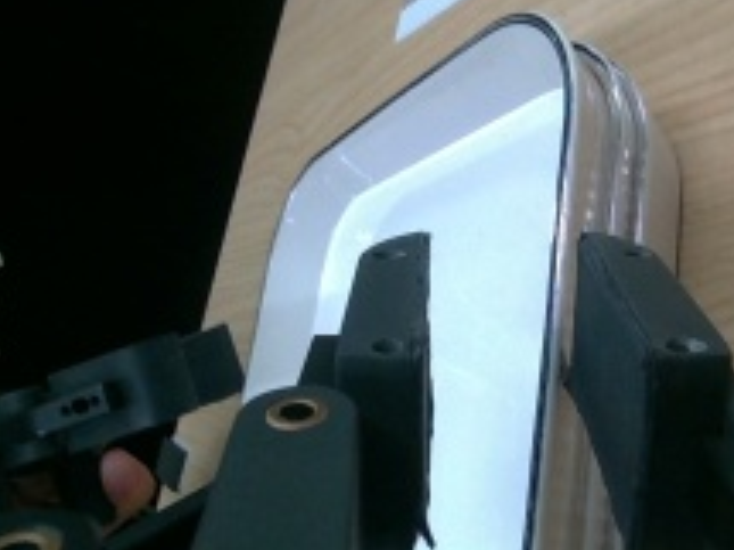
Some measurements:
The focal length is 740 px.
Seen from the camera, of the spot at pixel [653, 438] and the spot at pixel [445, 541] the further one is the spot at pixel [445, 541].
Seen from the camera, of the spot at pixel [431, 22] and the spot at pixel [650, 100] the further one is the spot at pixel [431, 22].
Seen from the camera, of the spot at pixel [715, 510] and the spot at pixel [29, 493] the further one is the spot at pixel [29, 493].
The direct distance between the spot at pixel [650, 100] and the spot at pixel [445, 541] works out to 4.2 inches.
